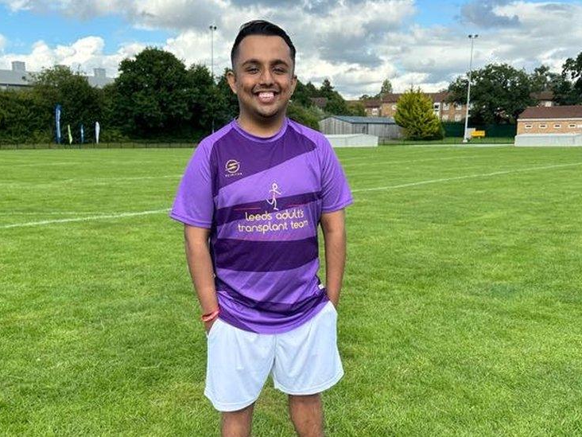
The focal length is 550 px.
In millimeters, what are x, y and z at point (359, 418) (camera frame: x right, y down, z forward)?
(408, 1187, 3278)

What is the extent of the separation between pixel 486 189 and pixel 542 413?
12.3 metres

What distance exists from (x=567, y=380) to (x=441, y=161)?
82.7 ft

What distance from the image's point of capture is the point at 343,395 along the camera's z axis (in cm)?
355

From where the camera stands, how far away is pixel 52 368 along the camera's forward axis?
383 cm

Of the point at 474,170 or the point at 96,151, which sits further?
the point at 96,151

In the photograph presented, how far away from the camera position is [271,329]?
2286mm

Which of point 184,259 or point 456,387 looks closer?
point 456,387

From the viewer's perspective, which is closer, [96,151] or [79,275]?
[79,275]

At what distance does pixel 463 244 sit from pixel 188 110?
210 feet

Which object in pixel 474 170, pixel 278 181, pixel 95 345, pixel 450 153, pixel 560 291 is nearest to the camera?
pixel 278 181

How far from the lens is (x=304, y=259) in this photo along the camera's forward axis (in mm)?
2324

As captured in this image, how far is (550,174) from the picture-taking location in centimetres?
1928

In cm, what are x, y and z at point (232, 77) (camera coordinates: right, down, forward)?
(-25, -61, 235)

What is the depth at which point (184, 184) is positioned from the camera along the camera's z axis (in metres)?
2.19

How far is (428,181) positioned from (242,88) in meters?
15.9

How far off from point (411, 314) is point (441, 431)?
76.6 inches

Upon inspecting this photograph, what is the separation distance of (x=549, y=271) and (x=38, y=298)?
5.65m

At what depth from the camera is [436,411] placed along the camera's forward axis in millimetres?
3365

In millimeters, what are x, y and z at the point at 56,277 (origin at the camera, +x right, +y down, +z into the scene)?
(-2610, 656, 6025)

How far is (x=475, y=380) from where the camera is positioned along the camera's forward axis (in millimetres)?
3751

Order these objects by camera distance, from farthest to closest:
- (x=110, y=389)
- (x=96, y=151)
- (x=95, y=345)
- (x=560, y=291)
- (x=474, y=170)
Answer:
1. (x=96, y=151)
2. (x=474, y=170)
3. (x=560, y=291)
4. (x=95, y=345)
5. (x=110, y=389)

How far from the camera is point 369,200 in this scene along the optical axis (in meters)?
12.8
